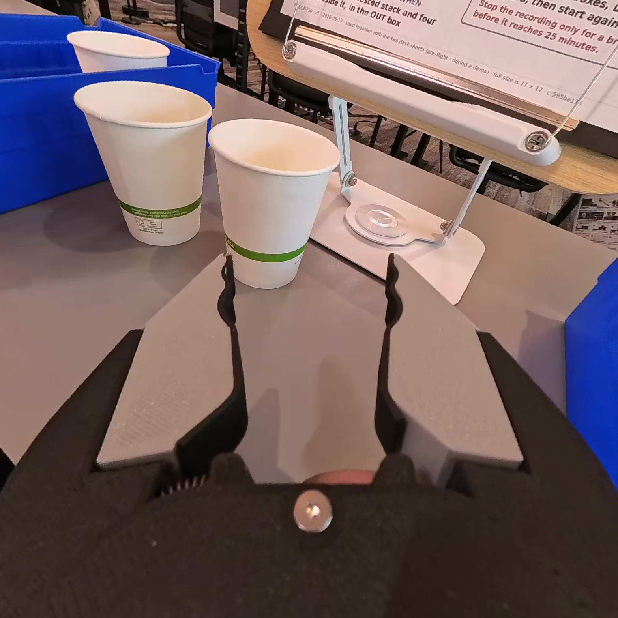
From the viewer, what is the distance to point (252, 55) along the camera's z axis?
3845 millimetres

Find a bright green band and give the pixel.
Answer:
[270, 256]

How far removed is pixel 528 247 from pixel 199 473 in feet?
1.525

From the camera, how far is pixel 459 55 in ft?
0.676

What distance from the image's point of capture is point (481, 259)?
371mm

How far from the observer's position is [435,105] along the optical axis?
8.04 inches

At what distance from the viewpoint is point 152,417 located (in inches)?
2.72

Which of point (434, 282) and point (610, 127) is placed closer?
point (610, 127)

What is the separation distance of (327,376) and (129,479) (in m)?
0.178

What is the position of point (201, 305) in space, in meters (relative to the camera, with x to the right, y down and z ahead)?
(-0.032, -0.001, 0.099)

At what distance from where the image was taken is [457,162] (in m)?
1.638

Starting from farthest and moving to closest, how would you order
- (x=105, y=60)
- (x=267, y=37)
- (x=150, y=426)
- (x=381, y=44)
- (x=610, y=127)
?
(x=105, y=60) > (x=267, y=37) > (x=381, y=44) > (x=610, y=127) > (x=150, y=426)

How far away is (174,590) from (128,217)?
0.935 ft

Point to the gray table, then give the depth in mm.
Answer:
[27,318], 219 mm

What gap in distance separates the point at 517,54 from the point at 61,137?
35.9 cm

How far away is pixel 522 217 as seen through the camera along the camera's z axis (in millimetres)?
467

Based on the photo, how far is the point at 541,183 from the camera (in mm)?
1523

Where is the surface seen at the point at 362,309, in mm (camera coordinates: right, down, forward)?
(46, 0, 282)

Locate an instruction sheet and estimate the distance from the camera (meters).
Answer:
[512,2], 0.187 meters

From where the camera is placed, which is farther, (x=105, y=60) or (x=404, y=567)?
(x=105, y=60)
